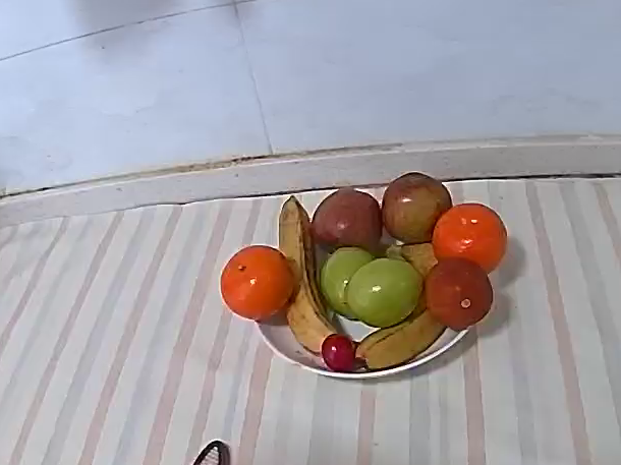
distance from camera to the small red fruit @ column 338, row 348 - 52.0cm
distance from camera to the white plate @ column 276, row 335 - 55.5cm
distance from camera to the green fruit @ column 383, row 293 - 50.9cm
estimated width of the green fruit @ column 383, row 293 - 5.8cm
